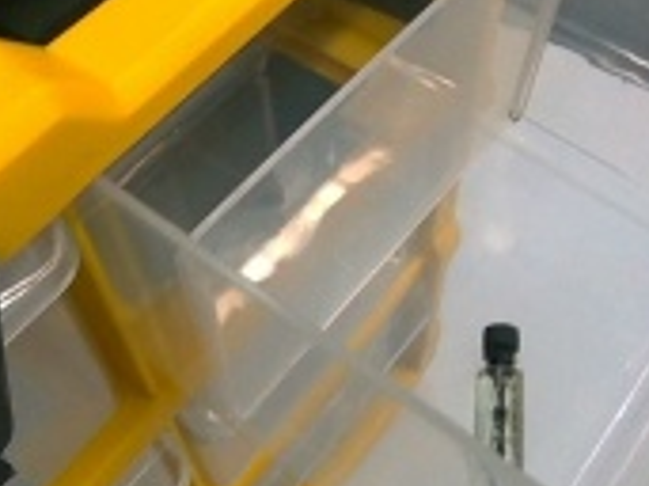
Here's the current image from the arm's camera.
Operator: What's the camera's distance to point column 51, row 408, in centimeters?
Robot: 15.8
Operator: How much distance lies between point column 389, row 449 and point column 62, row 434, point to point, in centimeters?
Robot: 8.0
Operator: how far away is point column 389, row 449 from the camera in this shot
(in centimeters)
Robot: 11.6
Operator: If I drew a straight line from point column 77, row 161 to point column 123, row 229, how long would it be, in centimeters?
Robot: 1.6
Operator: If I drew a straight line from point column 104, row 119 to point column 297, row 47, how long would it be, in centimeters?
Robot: 14.6
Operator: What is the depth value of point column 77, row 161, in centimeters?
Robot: 10.7
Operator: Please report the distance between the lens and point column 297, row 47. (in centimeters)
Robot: 24.6
